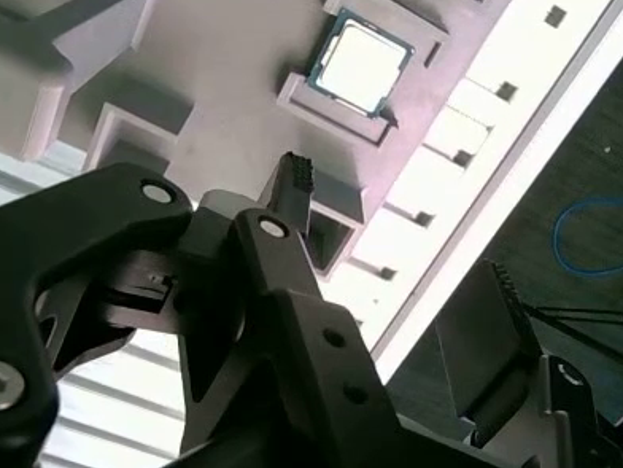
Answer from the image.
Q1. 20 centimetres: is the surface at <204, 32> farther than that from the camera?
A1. yes

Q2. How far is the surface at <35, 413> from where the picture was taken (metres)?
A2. 0.064 metres

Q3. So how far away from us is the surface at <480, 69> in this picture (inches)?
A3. 12.2 inches

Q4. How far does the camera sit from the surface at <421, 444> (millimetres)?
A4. 79 millimetres

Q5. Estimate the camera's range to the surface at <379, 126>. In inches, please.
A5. 12.1 inches

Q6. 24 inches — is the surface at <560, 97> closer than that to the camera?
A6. yes

